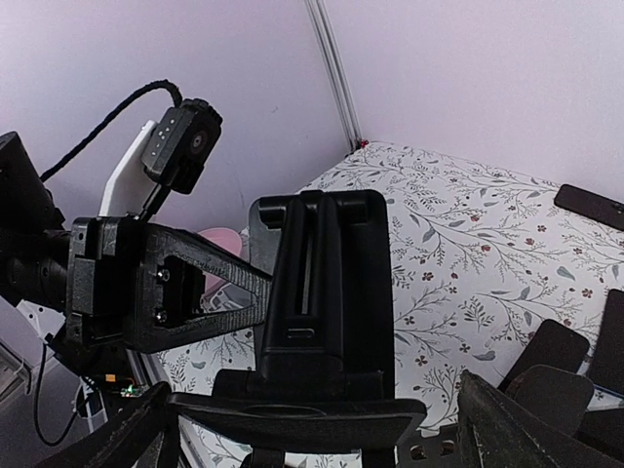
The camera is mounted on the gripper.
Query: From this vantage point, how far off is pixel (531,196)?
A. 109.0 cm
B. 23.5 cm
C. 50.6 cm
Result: C
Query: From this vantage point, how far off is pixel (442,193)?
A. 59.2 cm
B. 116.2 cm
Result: A
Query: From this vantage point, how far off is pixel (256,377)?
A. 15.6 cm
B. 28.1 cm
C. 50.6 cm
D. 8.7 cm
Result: D
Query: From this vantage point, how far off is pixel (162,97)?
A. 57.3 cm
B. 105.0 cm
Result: A
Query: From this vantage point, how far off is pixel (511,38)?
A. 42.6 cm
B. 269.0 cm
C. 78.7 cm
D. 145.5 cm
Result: A
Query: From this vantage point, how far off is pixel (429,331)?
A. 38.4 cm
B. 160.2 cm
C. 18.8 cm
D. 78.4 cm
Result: A
